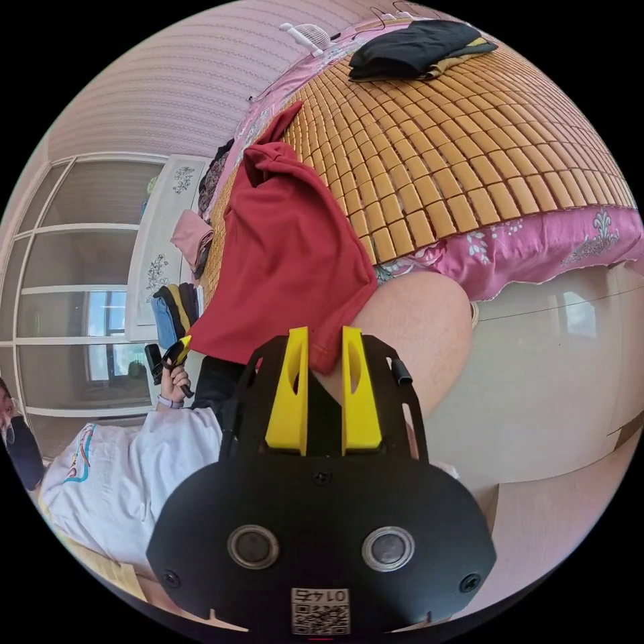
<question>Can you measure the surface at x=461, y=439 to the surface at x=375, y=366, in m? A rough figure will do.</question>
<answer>0.71 m</answer>
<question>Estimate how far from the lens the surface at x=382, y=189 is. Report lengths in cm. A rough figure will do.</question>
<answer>18 cm</answer>
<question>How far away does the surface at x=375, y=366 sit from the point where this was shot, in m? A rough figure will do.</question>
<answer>0.09 m</answer>
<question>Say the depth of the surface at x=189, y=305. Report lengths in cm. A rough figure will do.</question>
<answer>80 cm</answer>
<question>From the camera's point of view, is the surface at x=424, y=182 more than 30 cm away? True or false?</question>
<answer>false</answer>
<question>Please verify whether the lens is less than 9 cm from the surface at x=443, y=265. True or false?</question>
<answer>false</answer>
